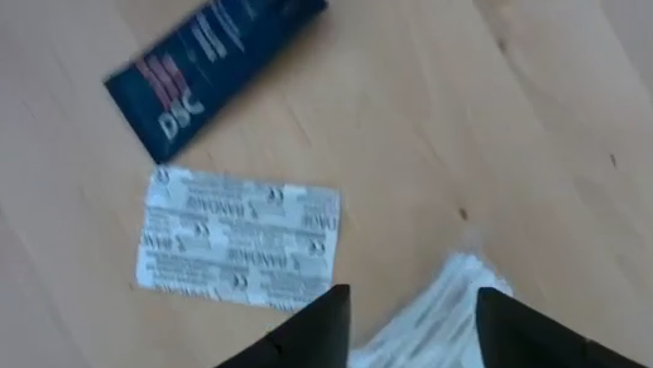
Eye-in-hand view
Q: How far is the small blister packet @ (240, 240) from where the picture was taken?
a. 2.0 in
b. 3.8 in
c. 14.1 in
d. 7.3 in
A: d
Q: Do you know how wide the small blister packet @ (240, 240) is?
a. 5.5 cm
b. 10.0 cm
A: a
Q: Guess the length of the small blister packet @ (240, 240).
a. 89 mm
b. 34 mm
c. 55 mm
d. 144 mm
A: a
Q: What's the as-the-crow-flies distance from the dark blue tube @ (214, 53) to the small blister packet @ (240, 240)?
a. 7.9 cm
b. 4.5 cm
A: a
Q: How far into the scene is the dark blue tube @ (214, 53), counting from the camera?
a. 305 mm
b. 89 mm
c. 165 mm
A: c
